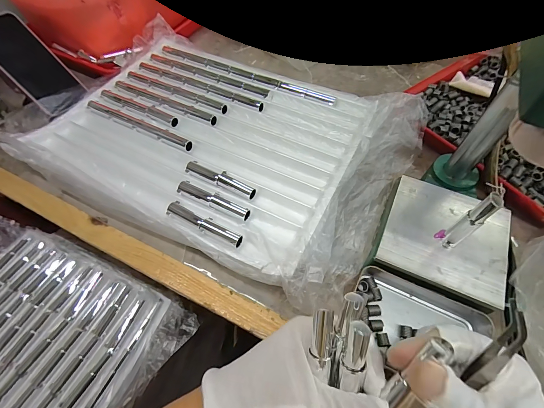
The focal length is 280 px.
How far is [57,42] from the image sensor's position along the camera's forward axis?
545mm

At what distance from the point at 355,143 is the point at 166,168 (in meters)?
0.262

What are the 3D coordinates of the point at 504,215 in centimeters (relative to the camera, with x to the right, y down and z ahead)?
(25.9, 1.3, 30.1)

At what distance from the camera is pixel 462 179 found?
0.344 metres

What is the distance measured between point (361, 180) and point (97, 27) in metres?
0.531

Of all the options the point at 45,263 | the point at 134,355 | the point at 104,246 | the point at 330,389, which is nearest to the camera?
the point at 330,389

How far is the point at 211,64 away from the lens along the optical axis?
498 millimetres

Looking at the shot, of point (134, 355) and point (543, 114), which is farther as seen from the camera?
point (134, 355)

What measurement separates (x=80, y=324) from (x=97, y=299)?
4.0cm

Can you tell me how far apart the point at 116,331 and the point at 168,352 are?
0.086 meters

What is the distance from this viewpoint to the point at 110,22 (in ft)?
1.663

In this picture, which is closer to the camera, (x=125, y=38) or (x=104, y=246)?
(x=104, y=246)

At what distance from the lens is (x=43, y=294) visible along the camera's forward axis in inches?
17.99

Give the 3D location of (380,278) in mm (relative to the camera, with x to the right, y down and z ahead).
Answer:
(126, 86, 314)

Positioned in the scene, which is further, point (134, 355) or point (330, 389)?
point (134, 355)

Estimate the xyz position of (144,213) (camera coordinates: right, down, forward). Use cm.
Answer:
(-15.4, 1.2, 34.1)

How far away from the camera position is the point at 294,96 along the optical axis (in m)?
0.448

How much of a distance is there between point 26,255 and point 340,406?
0.587m

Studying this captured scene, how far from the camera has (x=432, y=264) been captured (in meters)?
0.276

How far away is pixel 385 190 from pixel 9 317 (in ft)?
1.962

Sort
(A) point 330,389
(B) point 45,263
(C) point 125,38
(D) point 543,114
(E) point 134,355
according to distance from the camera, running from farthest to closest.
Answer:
(C) point 125,38
(B) point 45,263
(E) point 134,355
(A) point 330,389
(D) point 543,114

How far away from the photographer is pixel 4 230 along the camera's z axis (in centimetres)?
51.3

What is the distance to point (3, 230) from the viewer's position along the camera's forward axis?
0.512 meters
